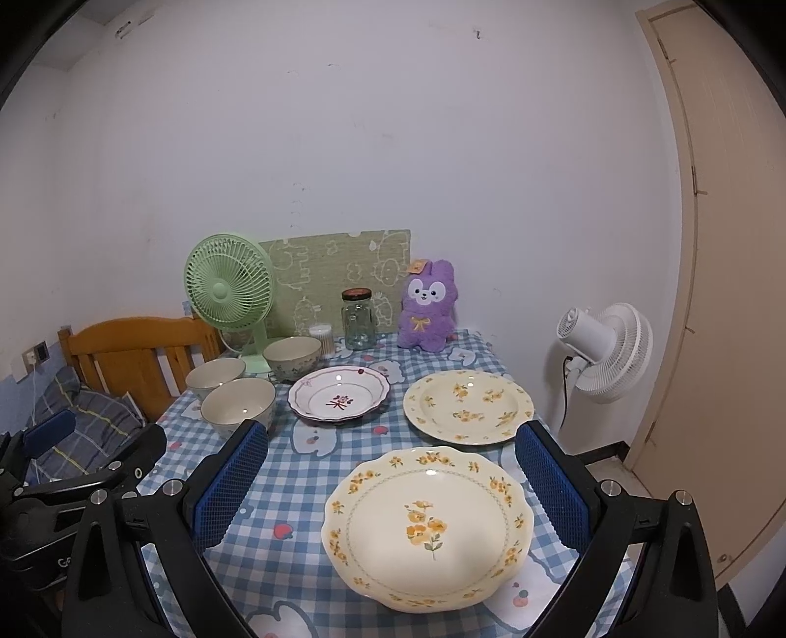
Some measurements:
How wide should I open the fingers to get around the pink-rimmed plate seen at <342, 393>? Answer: 17.4 cm wide.
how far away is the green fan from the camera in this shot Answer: About 52.8 cm from the camera.
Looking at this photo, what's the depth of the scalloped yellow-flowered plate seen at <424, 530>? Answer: About 27.5 cm from the camera.
